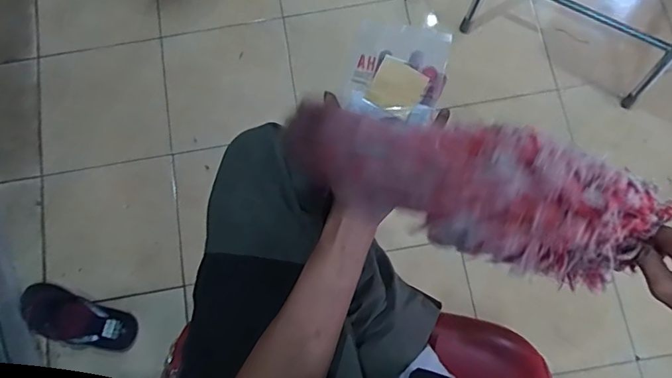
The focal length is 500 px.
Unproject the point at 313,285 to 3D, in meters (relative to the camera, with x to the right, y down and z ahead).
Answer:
(-0.023, 0.098, 0.506)

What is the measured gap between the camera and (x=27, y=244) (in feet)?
3.38

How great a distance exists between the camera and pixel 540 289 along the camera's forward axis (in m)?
1.05

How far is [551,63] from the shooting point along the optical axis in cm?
114.2

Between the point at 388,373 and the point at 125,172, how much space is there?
30.55 inches

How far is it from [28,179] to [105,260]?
0.25m

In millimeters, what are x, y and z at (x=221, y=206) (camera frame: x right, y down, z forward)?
(-136, 21, 592)

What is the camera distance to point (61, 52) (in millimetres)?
1151

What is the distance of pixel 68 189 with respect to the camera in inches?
42.56

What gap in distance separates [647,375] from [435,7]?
2.943 ft

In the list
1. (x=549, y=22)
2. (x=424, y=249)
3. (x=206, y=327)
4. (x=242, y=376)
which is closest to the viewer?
(x=242, y=376)

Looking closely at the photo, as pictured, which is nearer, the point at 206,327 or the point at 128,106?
the point at 206,327

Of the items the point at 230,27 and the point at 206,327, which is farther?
the point at 230,27

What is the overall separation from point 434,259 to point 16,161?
3.051 ft

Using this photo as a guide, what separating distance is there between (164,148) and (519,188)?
2.853ft

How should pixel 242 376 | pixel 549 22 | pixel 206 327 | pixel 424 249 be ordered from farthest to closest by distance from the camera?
pixel 549 22 > pixel 424 249 > pixel 206 327 > pixel 242 376

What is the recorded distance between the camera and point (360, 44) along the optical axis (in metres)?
0.51

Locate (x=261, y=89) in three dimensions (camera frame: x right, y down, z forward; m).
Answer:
(-0.174, -0.232, 1.160)

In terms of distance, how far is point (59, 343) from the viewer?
3.286 feet

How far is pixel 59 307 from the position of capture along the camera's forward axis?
1.00m

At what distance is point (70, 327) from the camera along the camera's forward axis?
100.0 centimetres

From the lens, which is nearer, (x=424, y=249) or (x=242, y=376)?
(x=242, y=376)

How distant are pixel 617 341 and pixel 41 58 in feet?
4.57
